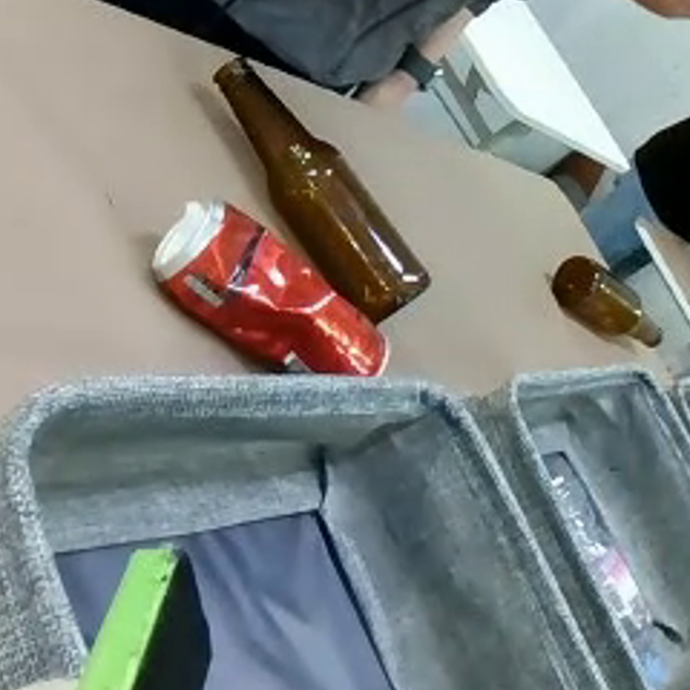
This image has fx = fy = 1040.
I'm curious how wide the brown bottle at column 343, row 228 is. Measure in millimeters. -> 51 mm.
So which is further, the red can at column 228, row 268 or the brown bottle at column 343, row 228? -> The brown bottle.
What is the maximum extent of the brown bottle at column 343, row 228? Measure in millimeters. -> 197 mm.
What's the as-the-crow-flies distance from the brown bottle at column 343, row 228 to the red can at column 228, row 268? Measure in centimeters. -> 13.8 cm.
